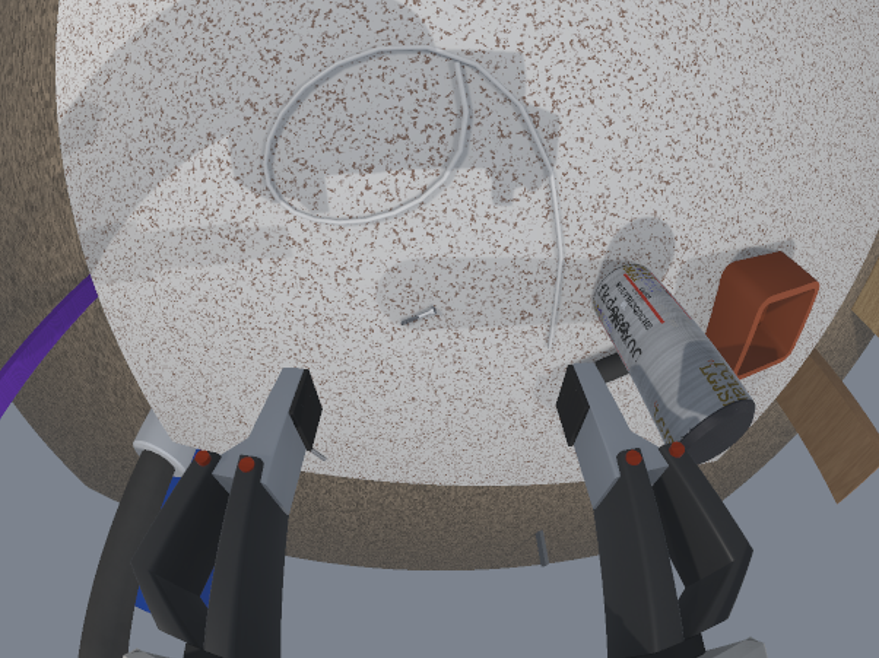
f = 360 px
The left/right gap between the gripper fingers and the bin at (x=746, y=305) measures 0.24m right.
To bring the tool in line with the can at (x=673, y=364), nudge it right.
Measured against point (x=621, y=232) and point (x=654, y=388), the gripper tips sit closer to point (x=654, y=388).
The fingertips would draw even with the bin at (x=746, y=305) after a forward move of 0.09m.
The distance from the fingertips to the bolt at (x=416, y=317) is 0.13m.
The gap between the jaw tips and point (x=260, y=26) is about 0.20m.
